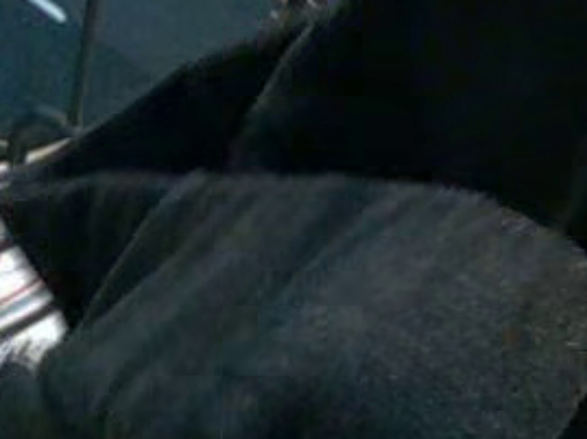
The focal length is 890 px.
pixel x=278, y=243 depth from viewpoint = 0.113 metres.
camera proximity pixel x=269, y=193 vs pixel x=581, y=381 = Pixel x=581, y=381.
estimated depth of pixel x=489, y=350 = 0.083 metres.
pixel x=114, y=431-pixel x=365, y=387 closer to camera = Pixel x=365, y=387.
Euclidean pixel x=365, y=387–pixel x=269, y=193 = 0.047 metres.
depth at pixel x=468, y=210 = 0.097 metres.
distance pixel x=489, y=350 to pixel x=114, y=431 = 0.049 metres.
